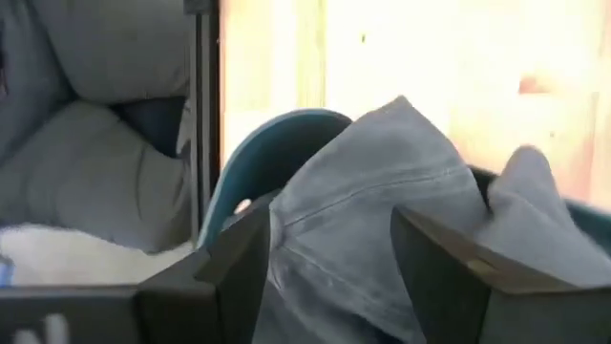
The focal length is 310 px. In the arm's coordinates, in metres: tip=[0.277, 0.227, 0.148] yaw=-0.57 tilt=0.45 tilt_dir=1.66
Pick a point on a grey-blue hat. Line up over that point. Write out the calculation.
Grey-blue hat: at (382, 201)
Where the gripper would land: (337, 219)
Offset right in the picture ≈ 0.016 m
Offset up in the picture ≈ 0.007 m
Picture right, in the arm's axes = (cos(yaw), sin(yaw)) = (cos(-0.57), sin(-0.57)) = (0.842, -0.540)
Picture up, in the arm's axes = (-sin(yaw), cos(yaw)) = (0.540, 0.842)
Move = offset right × picture right + offset up × picture up = 0.016 × (0.842, -0.540) + 0.007 × (0.540, 0.842) = (0.017, -0.003) m
Goal = tip + move = (0.277, 0.227) + (0.017, -0.003) = (0.294, 0.224) m
Length of the move = √(0.017² + (-0.003)²) = 0.017 m
Lined up to begin with (within 0.02 m)? 0.017 < 0.02, so yes
